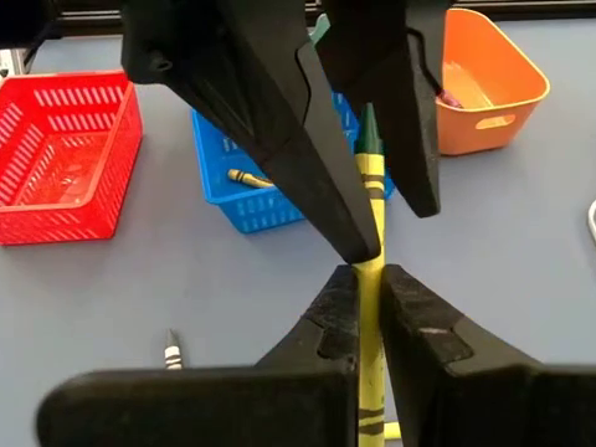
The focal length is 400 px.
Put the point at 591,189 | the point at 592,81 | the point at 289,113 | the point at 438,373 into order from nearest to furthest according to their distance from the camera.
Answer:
the point at 438,373 → the point at 289,113 → the point at 591,189 → the point at 592,81

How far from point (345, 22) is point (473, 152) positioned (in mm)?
271

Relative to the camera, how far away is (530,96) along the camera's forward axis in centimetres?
33.1

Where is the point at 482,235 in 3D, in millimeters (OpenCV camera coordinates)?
(143, 9, 301)

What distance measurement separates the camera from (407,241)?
30.3cm

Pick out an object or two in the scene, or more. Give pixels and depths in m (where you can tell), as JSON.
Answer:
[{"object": "green-tipped yellow crayon", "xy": [368, 186], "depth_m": 0.105}, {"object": "orange bin", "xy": [489, 81], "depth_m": 0.385}, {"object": "red basket", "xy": [41, 158], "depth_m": 0.377}, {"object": "blue basket", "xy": [260, 186]}]

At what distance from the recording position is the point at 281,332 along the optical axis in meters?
0.268

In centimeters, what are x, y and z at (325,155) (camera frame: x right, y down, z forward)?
(0.7, -1.6, 9.4)

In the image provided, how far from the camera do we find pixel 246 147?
11.0 cm

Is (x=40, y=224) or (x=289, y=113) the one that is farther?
(x=40, y=224)

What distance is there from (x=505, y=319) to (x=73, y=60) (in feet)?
1.694

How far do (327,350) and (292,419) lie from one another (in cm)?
2.8

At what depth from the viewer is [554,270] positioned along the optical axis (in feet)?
0.914

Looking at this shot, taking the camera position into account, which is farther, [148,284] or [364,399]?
[148,284]

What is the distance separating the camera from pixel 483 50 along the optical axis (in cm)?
38.7

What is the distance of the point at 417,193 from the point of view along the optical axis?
4.53 inches

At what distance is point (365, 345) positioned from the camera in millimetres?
98

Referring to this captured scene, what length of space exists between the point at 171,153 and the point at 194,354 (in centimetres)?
19.3
